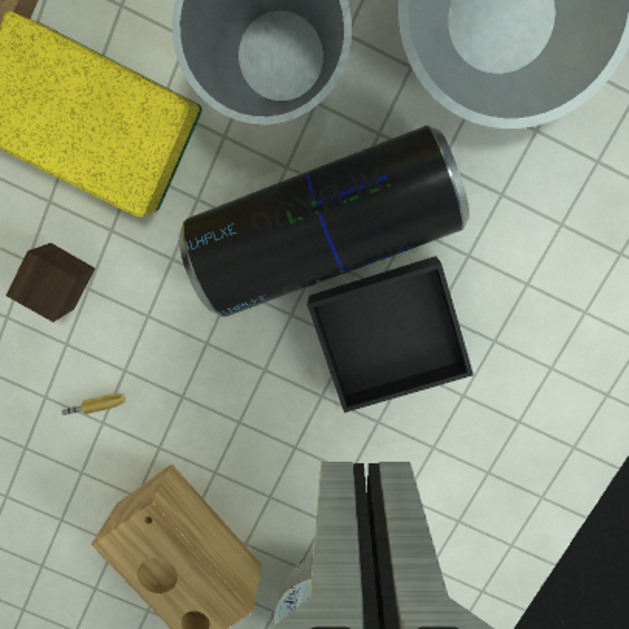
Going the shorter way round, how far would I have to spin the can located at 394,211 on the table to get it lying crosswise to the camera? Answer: approximately 21°
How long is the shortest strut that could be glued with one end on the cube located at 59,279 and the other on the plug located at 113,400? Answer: approximately 52 millimetres
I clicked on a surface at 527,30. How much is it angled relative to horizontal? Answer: approximately 0°
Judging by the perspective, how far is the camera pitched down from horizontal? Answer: approximately 75°
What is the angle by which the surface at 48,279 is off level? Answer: approximately 0°
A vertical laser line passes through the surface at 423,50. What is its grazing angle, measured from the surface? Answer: approximately 32°
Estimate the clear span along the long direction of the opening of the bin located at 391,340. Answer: approximately 67 millimetres
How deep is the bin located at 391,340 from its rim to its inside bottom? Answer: approximately 18 millimetres
